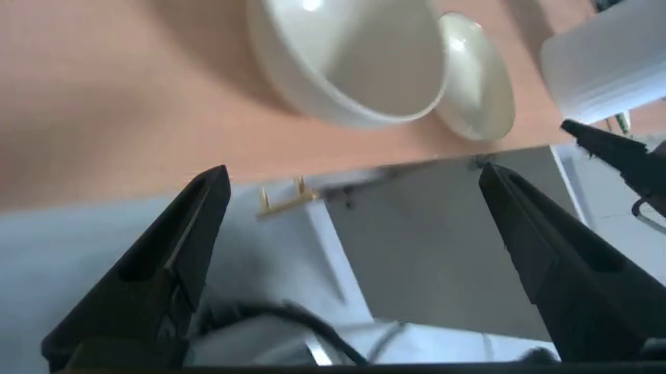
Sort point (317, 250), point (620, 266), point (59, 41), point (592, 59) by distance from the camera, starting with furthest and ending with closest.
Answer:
point (317, 250), point (592, 59), point (59, 41), point (620, 266)

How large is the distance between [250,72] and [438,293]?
2.412 feet

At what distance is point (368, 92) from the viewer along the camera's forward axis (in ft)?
0.895

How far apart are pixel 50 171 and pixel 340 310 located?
104.3cm

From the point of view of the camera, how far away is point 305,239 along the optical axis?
1039mm

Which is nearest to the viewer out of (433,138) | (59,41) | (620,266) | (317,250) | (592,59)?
(620,266)

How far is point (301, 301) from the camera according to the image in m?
1.023

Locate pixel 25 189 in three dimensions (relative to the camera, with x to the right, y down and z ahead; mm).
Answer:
(-133, 0, 146)

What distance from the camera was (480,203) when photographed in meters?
0.669

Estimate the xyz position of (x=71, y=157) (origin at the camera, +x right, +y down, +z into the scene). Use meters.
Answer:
(-0.123, -0.016, 0.159)

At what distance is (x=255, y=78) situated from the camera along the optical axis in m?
0.233

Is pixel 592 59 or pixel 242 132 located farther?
pixel 592 59

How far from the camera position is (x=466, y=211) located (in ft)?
2.308

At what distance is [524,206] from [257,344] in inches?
28.55

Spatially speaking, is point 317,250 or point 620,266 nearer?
point 620,266

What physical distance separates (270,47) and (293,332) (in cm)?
70.0

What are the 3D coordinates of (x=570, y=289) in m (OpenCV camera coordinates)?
(0.061, 0.025, 0.086)

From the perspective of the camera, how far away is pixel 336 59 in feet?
0.924

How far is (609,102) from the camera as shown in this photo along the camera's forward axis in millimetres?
502

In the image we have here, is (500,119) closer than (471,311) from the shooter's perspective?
Yes

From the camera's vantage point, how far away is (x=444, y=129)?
0.351 metres

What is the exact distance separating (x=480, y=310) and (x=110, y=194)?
0.745 metres

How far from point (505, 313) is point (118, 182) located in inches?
28.58
